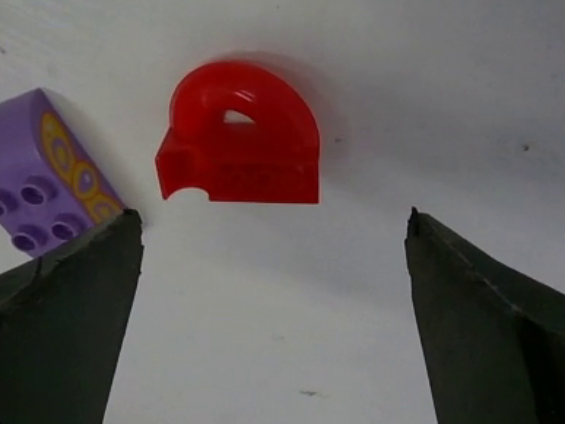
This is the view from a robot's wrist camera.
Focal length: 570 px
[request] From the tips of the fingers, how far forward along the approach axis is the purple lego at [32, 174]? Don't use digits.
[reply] One inch
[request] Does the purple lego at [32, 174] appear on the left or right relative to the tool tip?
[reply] Left
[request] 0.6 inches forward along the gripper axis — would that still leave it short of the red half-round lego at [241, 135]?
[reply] Yes
